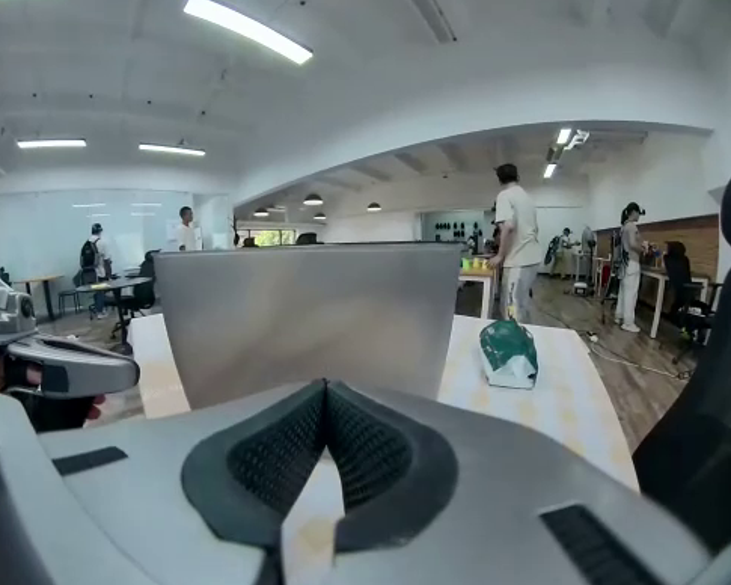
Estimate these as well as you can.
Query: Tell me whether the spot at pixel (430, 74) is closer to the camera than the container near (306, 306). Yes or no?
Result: No.
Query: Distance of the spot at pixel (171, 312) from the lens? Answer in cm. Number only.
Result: 22.0
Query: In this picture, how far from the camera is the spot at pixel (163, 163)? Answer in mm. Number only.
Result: 3518
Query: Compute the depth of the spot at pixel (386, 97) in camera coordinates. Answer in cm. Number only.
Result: 257.9
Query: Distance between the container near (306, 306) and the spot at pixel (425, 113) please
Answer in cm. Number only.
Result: 331.5
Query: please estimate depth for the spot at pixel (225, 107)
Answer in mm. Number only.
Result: 3023
